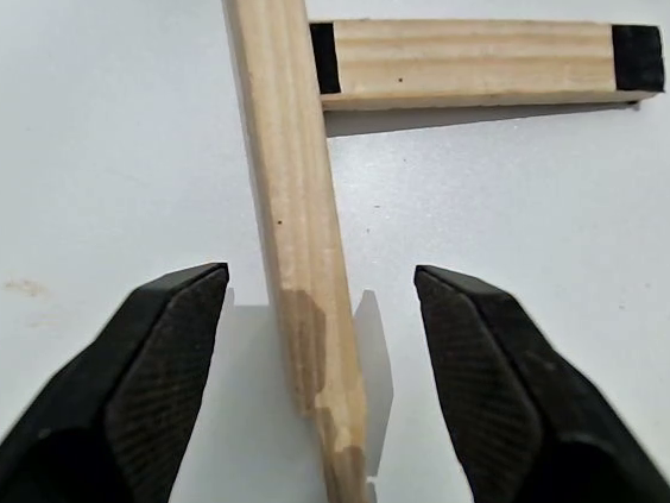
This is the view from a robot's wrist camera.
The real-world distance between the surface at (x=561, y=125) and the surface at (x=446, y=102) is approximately two inches.
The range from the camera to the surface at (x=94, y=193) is five inches.
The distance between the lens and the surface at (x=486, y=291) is three inches.
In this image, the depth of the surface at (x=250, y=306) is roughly five inches.
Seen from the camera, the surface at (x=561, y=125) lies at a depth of six inches.
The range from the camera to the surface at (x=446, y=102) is five inches.
